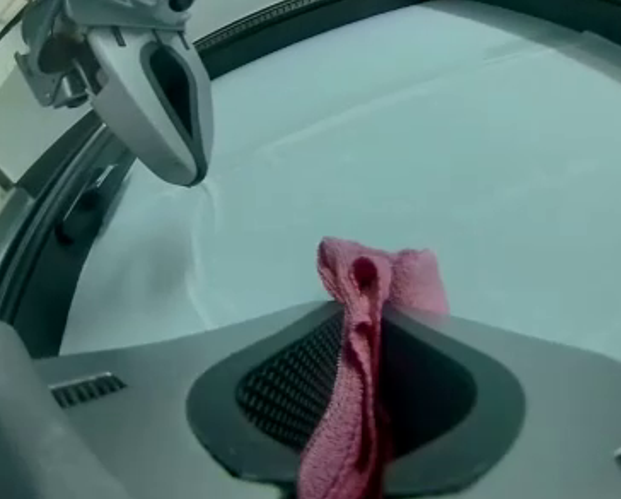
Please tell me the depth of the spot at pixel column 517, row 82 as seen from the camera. 16.2 centimetres
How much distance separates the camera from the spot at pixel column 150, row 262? 24.1 centimetres
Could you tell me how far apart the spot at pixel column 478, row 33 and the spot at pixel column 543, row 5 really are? 13.5 centimetres
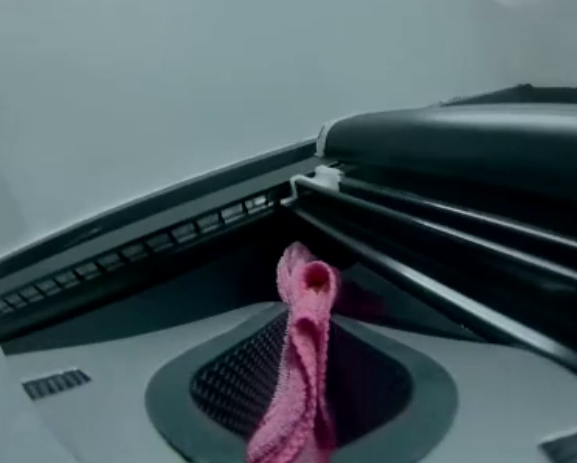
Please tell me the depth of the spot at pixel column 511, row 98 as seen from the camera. 40.9 centimetres
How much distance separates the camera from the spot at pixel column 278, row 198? 14.1 centimetres
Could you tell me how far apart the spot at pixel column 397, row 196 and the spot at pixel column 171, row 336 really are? 11.5 centimetres
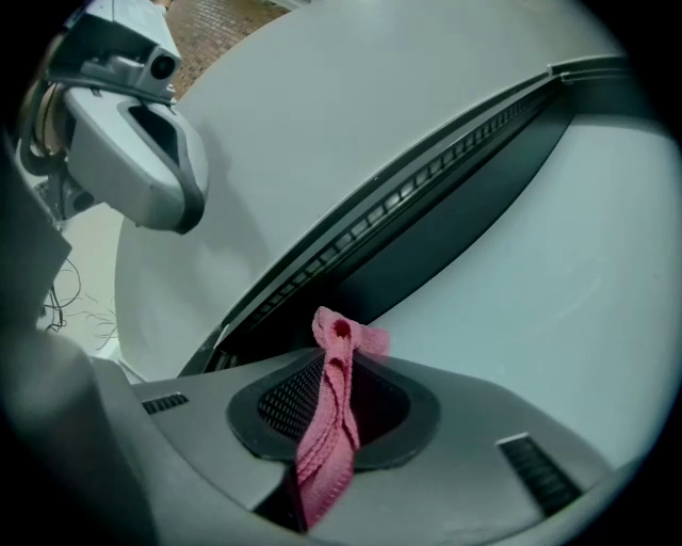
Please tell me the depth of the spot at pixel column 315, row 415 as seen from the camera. 8.8 centimetres
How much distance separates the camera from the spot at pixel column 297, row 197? 18.1 centimetres
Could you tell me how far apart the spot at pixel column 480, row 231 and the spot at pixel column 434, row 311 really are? 9.1 centimetres
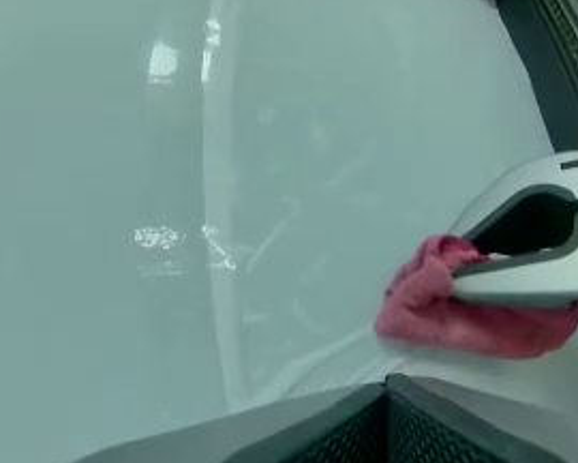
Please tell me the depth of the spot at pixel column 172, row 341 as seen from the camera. 14.8 centimetres
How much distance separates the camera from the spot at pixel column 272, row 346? 16.0 centimetres
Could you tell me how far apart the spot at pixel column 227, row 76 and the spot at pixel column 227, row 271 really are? 11.9 centimetres
